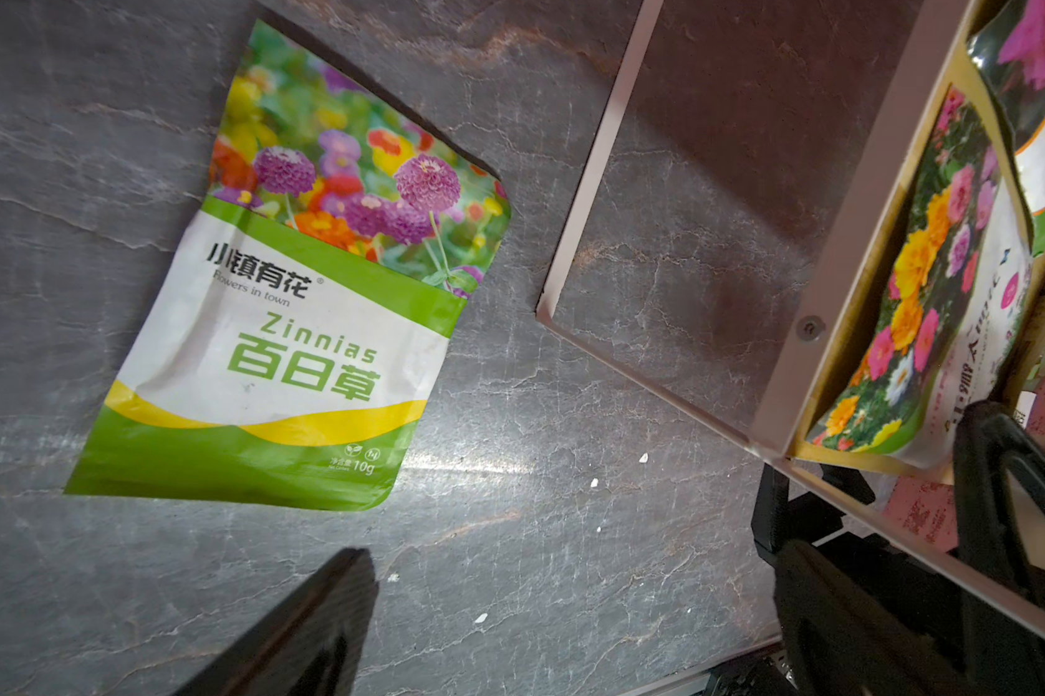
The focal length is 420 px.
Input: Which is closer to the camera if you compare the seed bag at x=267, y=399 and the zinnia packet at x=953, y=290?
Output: zinnia packet
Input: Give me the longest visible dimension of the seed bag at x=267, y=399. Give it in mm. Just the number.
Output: 173
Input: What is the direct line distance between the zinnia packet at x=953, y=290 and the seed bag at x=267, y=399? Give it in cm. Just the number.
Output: 27.4
